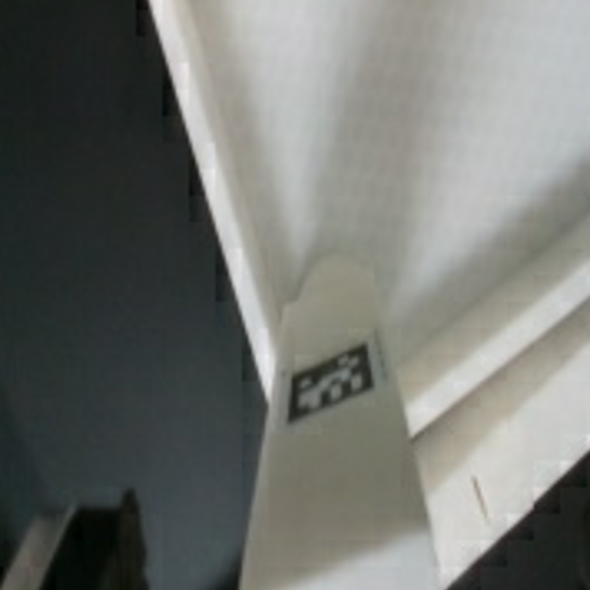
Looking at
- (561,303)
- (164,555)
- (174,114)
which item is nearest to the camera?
(561,303)

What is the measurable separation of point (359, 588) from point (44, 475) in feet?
0.579

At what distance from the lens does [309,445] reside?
0.112 m

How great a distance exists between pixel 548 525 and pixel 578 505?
1.3 centimetres

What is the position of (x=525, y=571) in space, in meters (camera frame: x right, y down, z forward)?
(0.096, 0.065, 0.216)

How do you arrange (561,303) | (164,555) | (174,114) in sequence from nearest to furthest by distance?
(561,303) < (174,114) < (164,555)

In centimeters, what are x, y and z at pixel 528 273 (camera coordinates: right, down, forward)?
(8.8, -0.5, 19.2)

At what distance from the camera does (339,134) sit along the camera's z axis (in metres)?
0.196

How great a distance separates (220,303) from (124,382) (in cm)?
4.3

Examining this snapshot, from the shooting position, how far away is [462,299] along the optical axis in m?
0.201

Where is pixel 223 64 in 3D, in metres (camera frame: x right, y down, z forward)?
(-0.026, -0.048, 0.195)

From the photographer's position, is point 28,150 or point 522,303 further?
point 28,150

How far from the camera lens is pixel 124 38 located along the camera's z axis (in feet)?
0.651

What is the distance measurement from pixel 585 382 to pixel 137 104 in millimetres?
172

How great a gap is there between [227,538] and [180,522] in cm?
1.9

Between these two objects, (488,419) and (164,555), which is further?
(164,555)

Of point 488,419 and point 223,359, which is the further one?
point 223,359

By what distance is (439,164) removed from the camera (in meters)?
0.195

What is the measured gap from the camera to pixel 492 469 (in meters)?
0.183

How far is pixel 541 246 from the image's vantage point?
7.75 inches

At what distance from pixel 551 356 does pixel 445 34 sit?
0.075 meters

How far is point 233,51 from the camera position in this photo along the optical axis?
194 millimetres

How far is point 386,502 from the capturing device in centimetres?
9.2
